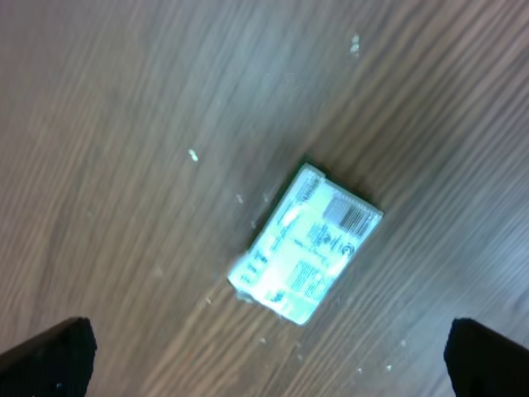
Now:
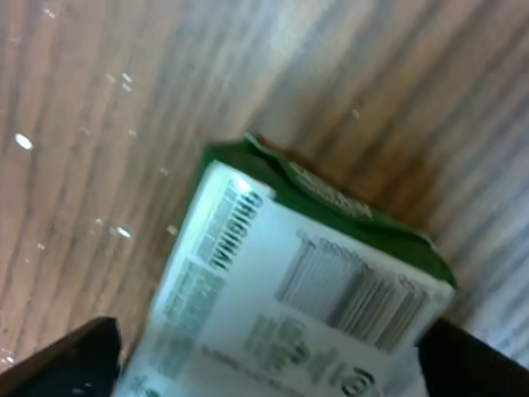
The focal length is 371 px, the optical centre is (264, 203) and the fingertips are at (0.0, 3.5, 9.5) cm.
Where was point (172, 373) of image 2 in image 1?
[274, 249]
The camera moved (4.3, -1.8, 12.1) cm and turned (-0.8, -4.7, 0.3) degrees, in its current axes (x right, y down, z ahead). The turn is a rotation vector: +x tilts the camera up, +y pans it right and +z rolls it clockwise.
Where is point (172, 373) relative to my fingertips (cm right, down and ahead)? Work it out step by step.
Match in image 1: (274, 249)
Lens distortion: small
Without the rotation = (274, 249) rotated by (0.8, 4.7, -0.3) degrees = (305, 244)
Disparity in x = 305 − 172 = 133 px
Pixels from centre = 305 − 264 = 41 px
Depth = (focal length × move right − pixels from centre × move ahead) ÷ disparity = (371 × 4.3 − 41 × 12.1) ÷ 133 = (1595.3 − 496.1) ÷ 133 = 1099.2 ÷ 133 = 8.3 cm
Right of the camera = (x − centre x) × depth ÷ focal length = (172 − 264) × 8.3 ÷ 371 = -2.1 cm
Down from the camera = (y − centre y) × depth ÷ focal length = (373 − 203) × 8.3 ÷ 371 = 3.8 cm
Offset = (right, down, depth) − fingertips = (-2.1, 3.8, 8.3) − (0.0, 3.5, 9.5) = (-2.1, 0.3, -1.2) cm
Would the fingertips close on that exact spot? maybe
